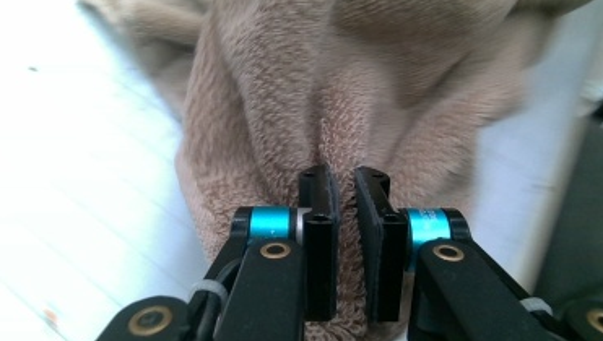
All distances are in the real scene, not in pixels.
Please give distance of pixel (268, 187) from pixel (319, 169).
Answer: They're about 0.8 inches apart.
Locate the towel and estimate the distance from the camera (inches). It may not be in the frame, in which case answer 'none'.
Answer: (353, 64), 5.5 inches
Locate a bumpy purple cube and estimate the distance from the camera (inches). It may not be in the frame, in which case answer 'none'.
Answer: none
